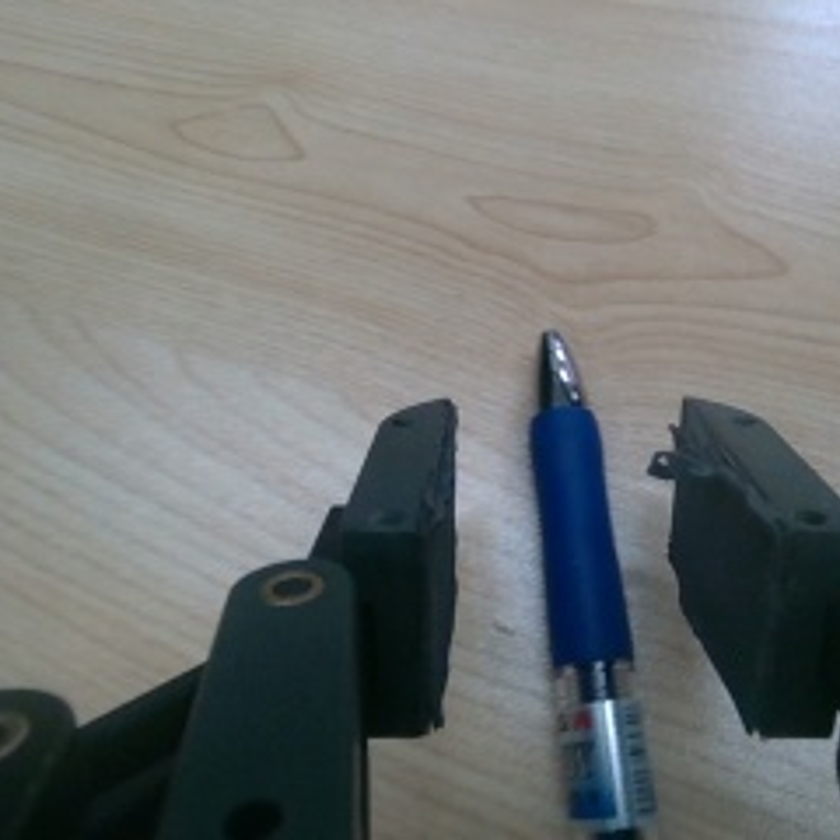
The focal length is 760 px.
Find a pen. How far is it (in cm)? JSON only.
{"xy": [600, 712], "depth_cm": 10.2}
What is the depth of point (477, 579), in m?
0.119
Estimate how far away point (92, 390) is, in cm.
13.7
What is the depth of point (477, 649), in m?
0.115
